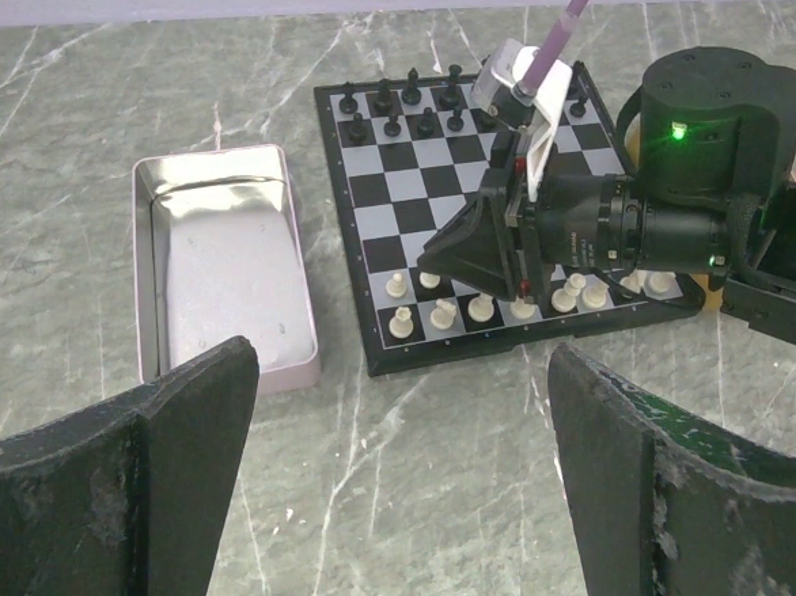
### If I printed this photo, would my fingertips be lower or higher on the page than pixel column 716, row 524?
The fingertips are higher in the photo.

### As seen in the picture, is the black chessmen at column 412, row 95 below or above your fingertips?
In the picture, the black chessmen at column 412, row 95 is above the fingertips.

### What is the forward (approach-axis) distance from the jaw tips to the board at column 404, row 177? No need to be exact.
The along-axis distance from the fingertips to the board works out to 0.31 m.

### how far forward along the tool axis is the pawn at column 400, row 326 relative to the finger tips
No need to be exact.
Along the gripper's pointing direction, the pawn at column 400, row 326 lies ahead of the fingertips by 0.17 m.

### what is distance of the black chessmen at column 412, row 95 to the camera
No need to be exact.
The camera sees the black chessmen at column 412, row 95 at a depth of 0.56 m.

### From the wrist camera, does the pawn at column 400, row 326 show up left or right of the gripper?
The pawn at column 400, row 326 lies to the gripper's left.

